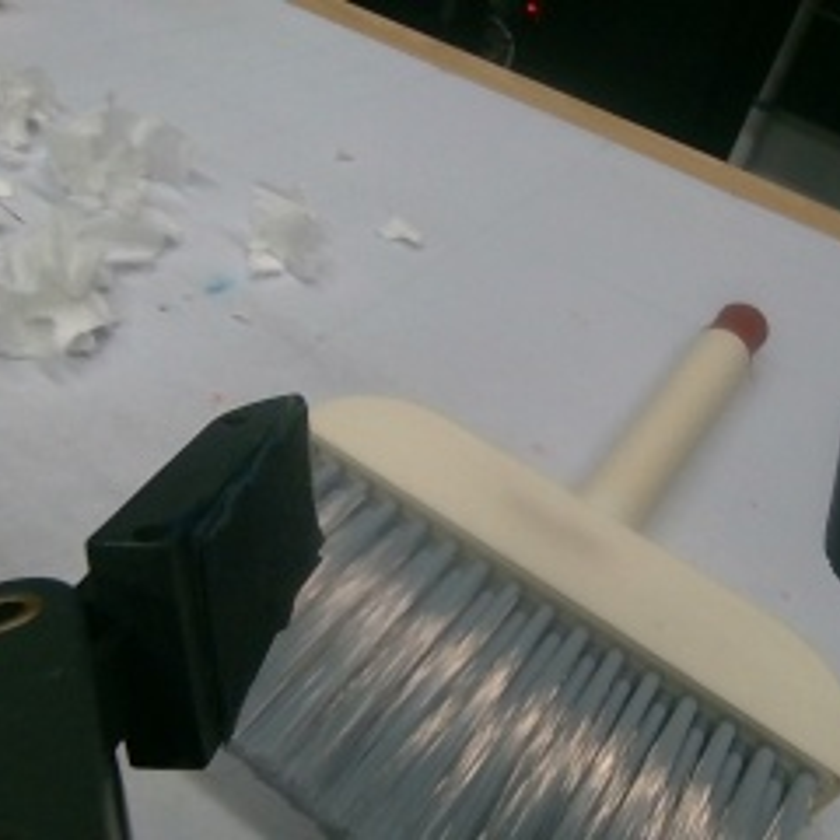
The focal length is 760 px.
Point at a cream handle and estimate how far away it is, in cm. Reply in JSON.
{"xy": [670, 425], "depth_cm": 26.2}
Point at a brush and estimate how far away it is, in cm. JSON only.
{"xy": [439, 701], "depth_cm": 15.6}
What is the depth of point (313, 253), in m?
0.30
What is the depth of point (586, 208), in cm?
38.4
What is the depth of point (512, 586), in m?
0.17
